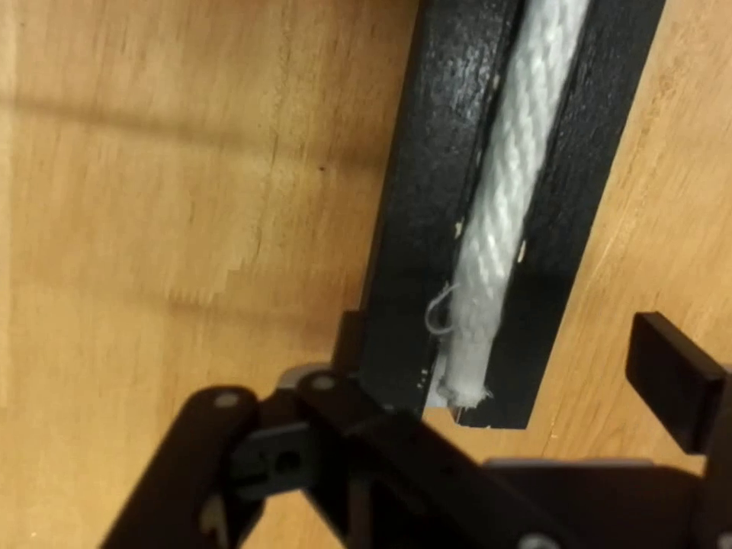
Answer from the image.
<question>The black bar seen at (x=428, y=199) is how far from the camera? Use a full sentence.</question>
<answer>The camera is separated from the black bar seen at (x=428, y=199) by 0.162 m.</answer>
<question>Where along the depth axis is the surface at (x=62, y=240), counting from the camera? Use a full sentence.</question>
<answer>The distance between the lens and the surface at (x=62, y=240) is 0.214 m.</answer>
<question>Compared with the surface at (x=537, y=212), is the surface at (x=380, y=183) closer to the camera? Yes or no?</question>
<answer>no</answer>
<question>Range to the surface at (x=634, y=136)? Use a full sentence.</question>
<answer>The z-distance from the camera to the surface at (x=634, y=136) is 0.221 m.</answer>
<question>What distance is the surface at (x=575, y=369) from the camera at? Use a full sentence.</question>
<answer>The photo places the surface at (x=575, y=369) at a depth of 0.259 m.</answer>
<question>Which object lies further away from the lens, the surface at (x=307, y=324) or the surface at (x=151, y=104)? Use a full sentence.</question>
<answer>Seen from the camera, of the surface at (x=307, y=324) and the surface at (x=151, y=104) the further one is the surface at (x=307, y=324).</answer>
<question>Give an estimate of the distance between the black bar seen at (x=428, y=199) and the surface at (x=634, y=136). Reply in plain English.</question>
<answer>Straight-line distance, the black bar seen at (x=428, y=199) to the surface at (x=634, y=136): 0.113 m.</answer>
